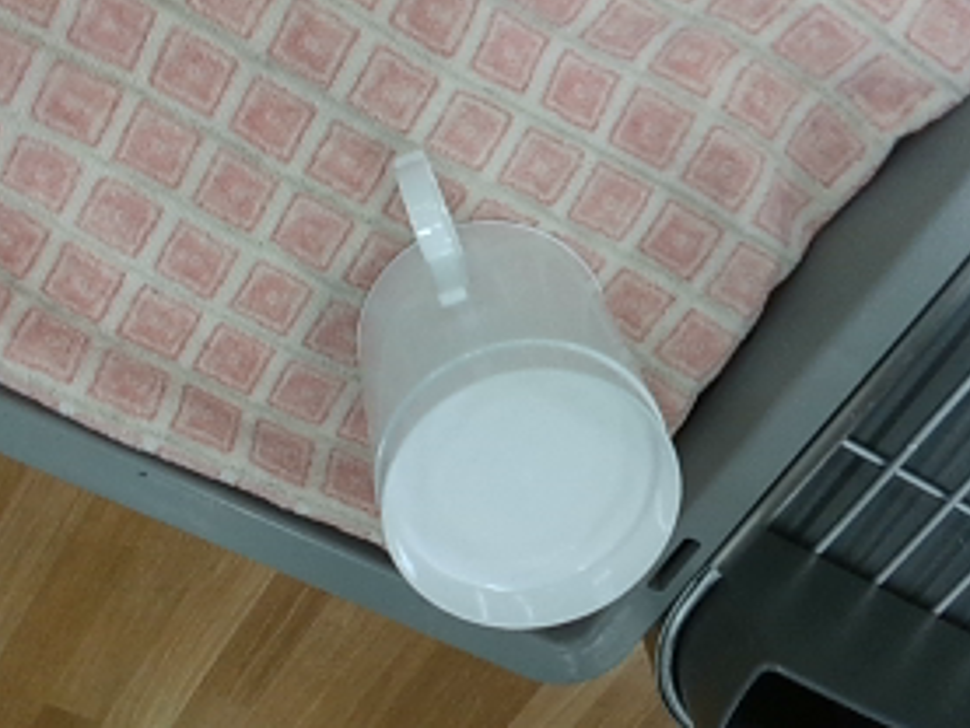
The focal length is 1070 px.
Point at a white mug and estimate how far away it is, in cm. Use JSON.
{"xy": [530, 488], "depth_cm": 23.6}
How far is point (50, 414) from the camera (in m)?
0.279
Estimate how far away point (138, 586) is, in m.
0.449
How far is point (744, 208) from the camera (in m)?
0.288
